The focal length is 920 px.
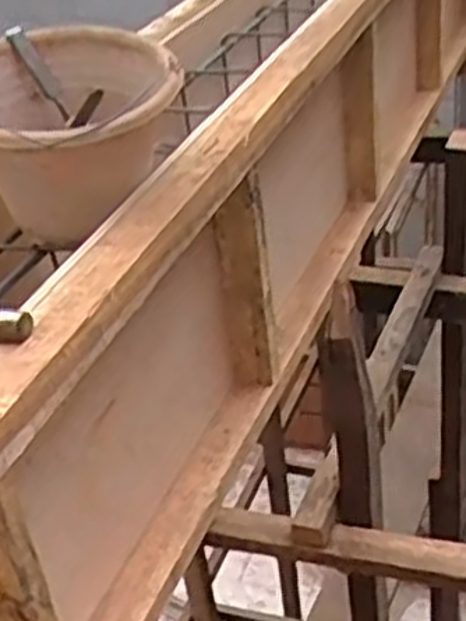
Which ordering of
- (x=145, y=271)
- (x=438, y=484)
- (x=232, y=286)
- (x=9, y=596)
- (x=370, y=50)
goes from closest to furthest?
1. (x=9, y=596)
2. (x=145, y=271)
3. (x=232, y=286)
4. (x=370, y=50)
5. (x=438, y=484)

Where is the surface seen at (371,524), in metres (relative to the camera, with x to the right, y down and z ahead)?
(0.169, 0.259, 1.098)

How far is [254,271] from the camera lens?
1207 mm

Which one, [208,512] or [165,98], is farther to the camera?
[208,512]

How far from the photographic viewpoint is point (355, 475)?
41.95 inches

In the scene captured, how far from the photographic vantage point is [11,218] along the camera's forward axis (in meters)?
1.082

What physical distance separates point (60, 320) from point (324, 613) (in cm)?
160.5

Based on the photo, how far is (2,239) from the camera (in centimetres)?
108.7

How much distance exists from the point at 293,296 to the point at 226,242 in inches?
14.97

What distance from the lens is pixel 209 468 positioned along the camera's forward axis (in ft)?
3.831

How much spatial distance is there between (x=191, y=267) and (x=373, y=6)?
0.676 meters

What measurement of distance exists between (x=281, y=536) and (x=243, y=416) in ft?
0.705

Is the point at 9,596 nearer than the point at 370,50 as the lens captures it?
Yes

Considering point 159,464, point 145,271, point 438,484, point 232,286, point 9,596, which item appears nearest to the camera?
point 9,596

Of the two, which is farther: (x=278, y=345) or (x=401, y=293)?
(x=401, y=293)

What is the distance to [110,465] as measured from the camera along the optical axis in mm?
989

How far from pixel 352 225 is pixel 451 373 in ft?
1.070

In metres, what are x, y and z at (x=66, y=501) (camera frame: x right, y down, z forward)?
(-0.166, 0.190, 0.911)

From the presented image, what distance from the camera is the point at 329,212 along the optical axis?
1.653 meters

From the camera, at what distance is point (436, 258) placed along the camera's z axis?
1518mm

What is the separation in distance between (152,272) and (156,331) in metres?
0.186

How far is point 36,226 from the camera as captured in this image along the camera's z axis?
1031 millimetres

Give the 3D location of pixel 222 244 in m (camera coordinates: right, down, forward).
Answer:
(-0.013, -0.082, 1.192)
